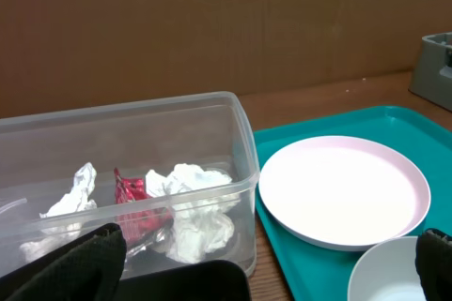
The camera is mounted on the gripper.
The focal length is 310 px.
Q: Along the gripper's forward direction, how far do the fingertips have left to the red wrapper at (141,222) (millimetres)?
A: About 99 mm.
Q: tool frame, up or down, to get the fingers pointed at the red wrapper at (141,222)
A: Down.
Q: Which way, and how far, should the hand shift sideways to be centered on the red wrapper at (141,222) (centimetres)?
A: Left by 9.4 cm.
